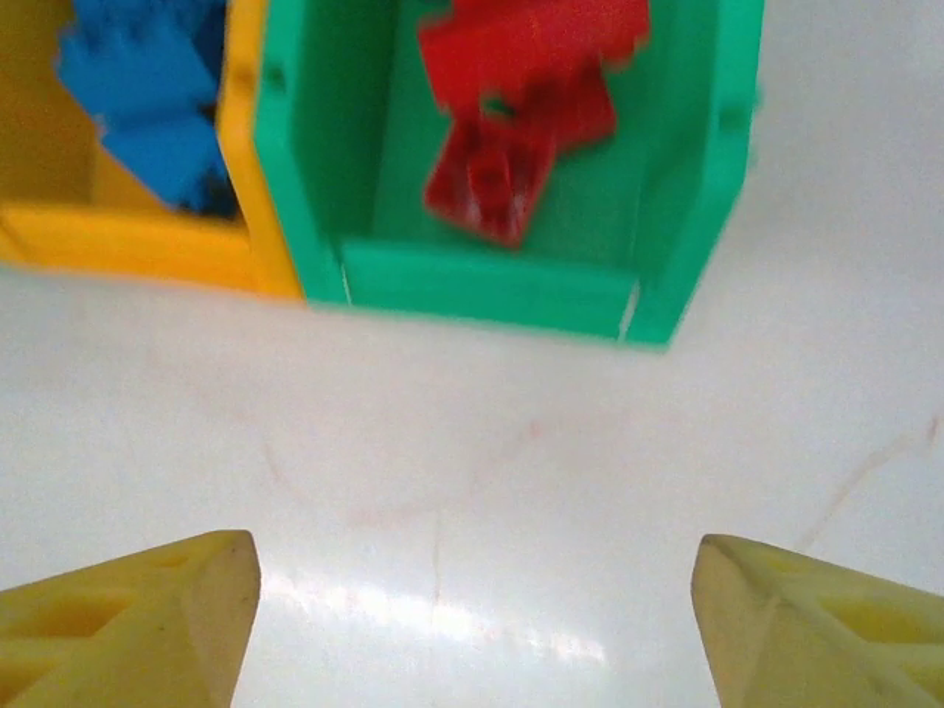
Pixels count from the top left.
Question: Distance and direction, both horizontal and vertical, from the gripper's aim to the blue lego at (171, 154)?
A: left 10.5 cm, down 4.5 cm B: right 10.5 cm, down 4.5 cm C: right 10.5 cm, up 4.5 cm D: left 10.5 cm, up 4.5 cm
Answer: D

Question: Which is closer to the manipulator's fingertips, the green container at (624, 232) or the red lego at (487, 183)?
A: the red lego B: the green container
Answer: A

Question: How far should I advance the hand so its fingertips are level with the blue lego at (171, 154)?
A: 13.8 cm B: 3.7 cm C: 5.7 cm D: 8.9 cm
Answer: A

